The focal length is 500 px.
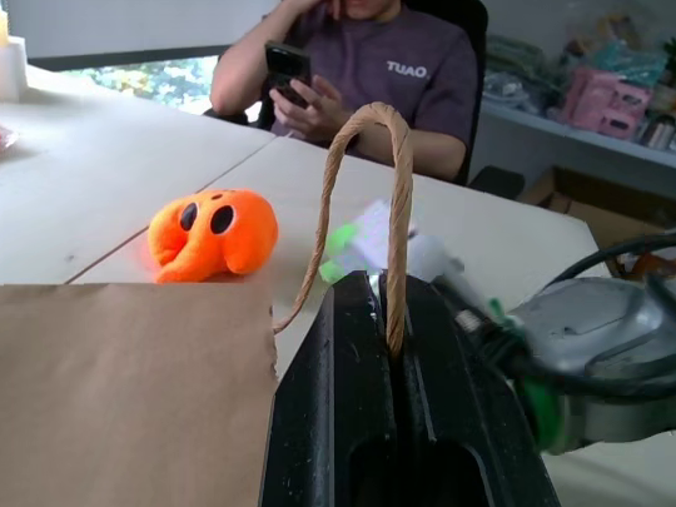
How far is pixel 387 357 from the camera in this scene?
6.7 centimetres

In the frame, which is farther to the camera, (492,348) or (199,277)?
(199,277)

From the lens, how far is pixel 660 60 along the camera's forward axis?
1.237 metres

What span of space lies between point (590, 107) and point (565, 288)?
4.176 feet

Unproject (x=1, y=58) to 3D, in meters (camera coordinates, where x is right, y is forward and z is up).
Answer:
(-0.368, 0.526, 0.215)

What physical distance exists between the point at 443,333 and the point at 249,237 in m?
0.268

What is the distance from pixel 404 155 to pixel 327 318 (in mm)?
28

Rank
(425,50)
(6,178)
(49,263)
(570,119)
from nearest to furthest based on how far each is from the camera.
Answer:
(49,263), (6,178), (425,50), (570,119)

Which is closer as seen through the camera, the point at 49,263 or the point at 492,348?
the point at 492,348

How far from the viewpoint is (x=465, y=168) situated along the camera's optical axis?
1.024 m

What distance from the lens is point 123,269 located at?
12.62 inches

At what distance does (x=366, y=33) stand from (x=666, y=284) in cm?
87.5

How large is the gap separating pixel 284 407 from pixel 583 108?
1.454m

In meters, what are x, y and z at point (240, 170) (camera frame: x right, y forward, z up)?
(-0.102, 0.520, 0.087)

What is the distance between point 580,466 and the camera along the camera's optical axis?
269 mm

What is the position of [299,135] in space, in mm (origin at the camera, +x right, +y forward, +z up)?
(-69, 884, 211)

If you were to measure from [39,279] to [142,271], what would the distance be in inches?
2.36

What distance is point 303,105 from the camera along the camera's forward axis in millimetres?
838

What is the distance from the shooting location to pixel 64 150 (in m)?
0.465

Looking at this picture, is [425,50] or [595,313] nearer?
[595,313]

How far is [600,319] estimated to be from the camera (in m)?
0.202

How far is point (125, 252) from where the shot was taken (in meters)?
0.338

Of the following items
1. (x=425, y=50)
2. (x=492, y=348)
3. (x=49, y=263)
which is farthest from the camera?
(x=425, y=50)
